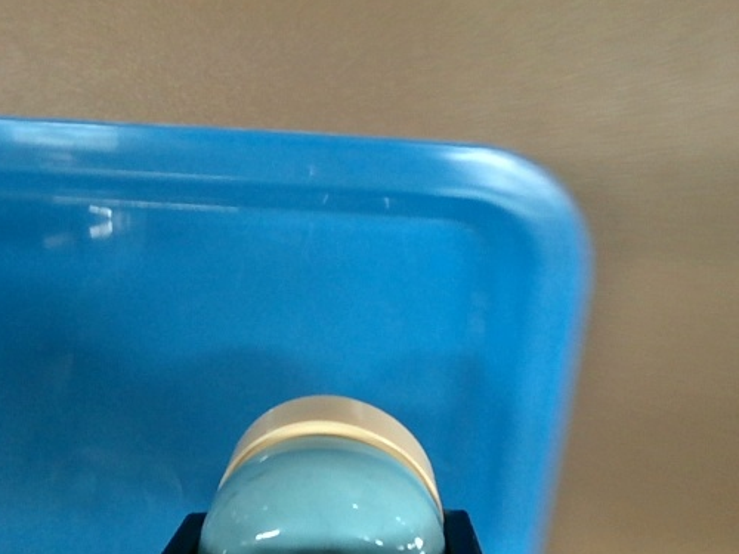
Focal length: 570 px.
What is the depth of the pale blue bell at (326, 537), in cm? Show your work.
Physical size ≈ 5.5 cm
Opposite edges: (201, 537), (444, 537)
Apparent size = 444 − 201 = 243 px
Depth = focal length × physical size / apparent size = 570 × 5.5 / 243 = 12.9 cm
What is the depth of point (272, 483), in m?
0.127
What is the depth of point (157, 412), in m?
0.211
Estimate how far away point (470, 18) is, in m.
0.171
